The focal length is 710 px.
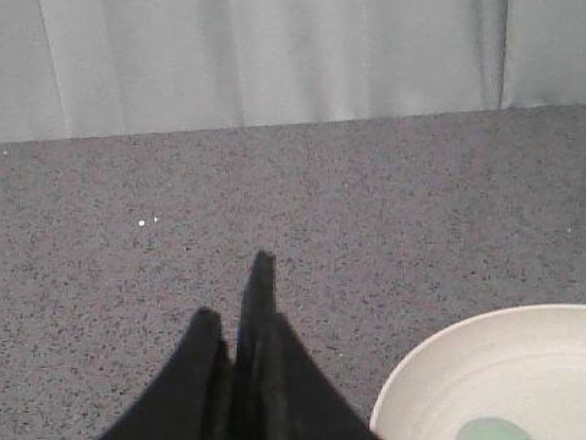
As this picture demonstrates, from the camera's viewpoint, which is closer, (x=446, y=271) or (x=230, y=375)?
(x=230, y=375)

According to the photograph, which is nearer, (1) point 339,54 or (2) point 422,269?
(2) point 422,269

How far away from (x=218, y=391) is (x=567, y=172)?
55.8 cm

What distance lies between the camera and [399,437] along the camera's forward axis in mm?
356

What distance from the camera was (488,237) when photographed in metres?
0.53

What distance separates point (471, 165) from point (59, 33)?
0.40 m

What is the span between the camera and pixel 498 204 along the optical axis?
56.5cm

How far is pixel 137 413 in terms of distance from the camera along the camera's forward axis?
8.5 cm

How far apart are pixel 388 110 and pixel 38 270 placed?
1.262 feet

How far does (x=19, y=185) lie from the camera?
0.63m

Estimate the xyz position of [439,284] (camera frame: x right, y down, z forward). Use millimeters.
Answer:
(97, 43, 481)

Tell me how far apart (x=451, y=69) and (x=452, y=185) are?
0.17 m

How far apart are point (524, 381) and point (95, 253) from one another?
312 mm

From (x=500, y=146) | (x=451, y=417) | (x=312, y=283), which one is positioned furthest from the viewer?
(x=500, y=146)

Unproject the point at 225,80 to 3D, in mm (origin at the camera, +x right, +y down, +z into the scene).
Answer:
(-67, -140, 699)

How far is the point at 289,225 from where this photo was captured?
21.76 inches

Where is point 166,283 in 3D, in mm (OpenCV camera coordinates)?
(-89, 45, 493)

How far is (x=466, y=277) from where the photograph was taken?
1.593ft

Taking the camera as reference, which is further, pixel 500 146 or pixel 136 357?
pixel 500 146

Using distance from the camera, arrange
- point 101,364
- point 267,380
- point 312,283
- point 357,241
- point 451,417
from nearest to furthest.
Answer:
1. point 267,380
2. point 451,417
3. point 101,364
4. point 312,283
5. point 357,241

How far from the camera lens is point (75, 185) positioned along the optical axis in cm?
62.7

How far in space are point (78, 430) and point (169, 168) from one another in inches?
12.31

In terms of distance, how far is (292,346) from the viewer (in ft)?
0.35
